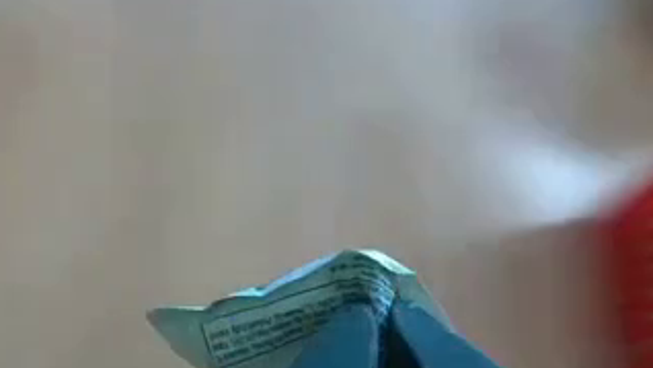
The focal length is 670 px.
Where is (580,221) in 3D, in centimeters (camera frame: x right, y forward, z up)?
(8.5, 22.4, -1.3)

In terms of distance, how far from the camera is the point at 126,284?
0.476ft

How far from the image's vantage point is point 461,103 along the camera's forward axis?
0.708 feet

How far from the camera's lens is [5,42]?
0.151m

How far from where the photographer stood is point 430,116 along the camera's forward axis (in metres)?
0.207

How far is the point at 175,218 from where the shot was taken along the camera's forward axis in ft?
0.511

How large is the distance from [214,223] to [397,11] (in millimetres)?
98

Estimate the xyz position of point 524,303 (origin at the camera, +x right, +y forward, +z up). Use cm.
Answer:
(6.0, 19.9, -3.6)

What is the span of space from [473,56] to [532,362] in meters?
0.101

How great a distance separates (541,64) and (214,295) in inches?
6.02

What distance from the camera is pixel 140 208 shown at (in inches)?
6.01

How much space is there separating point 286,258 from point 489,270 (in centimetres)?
6.6

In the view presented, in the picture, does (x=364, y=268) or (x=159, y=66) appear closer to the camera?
(x=364, y=268)

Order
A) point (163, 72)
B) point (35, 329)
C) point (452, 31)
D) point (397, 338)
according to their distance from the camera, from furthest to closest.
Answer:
point (452, 31), point (163, 72), point (35, 329), point (397, 338)

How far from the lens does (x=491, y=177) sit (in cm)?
21.1

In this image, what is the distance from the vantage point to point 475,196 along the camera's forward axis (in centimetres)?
20.5

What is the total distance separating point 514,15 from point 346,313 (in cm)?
17.9

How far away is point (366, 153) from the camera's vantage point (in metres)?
0.190

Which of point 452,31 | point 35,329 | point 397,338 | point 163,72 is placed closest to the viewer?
point 397,338

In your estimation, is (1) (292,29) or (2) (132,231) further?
(1) (292,29)

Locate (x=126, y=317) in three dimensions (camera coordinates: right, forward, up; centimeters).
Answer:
(-4.3, 14.2, -2.9)

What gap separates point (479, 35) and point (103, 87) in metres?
0.131
